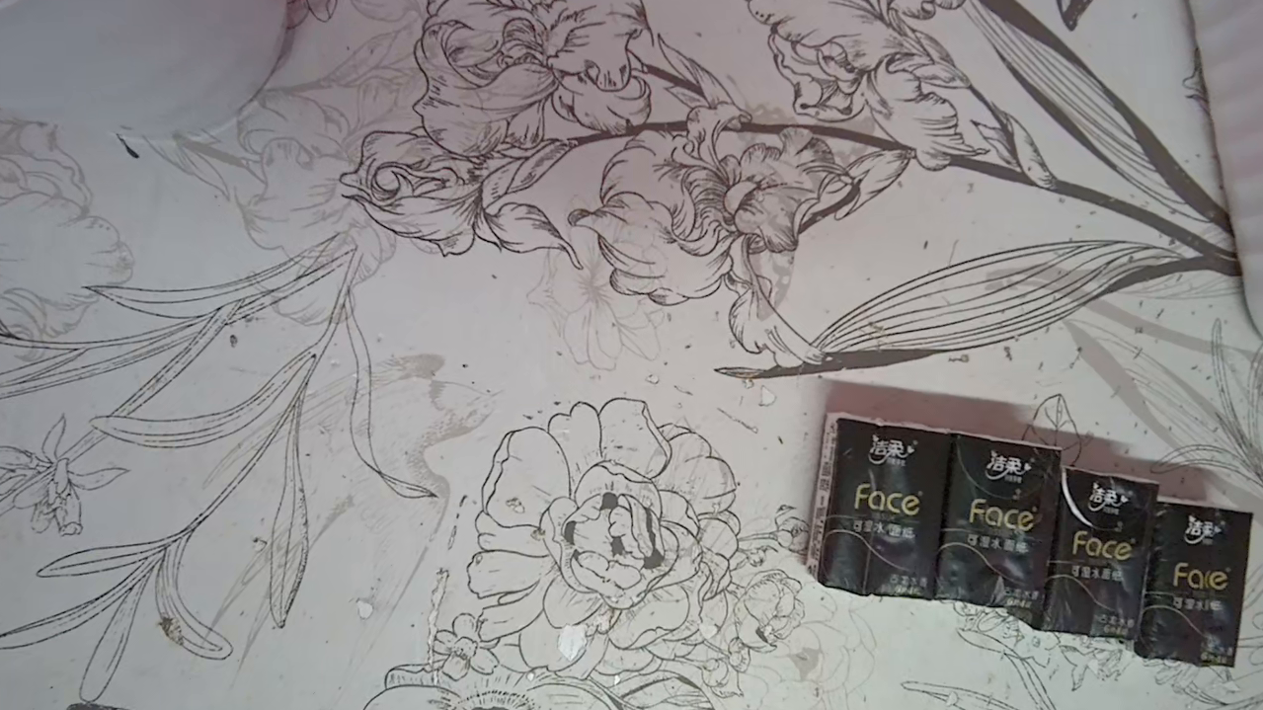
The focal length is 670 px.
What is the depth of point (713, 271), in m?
0.266
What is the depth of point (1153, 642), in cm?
27.1
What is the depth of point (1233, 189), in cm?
29.1
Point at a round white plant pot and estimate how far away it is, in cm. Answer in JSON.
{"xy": [134, 39], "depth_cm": 16.4}
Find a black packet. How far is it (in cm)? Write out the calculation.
Location: (1201, 537)
Edge pixels: (1184, 660), (1205, 507)
Size in the image = √((1205 - 1184)² + (660 - 507)²) = 154 px
Physical size ≈ 5.9 cm
Depth = focal length · physical size / size in the image = 670 · 5.9 / 154 = 25.7 cm
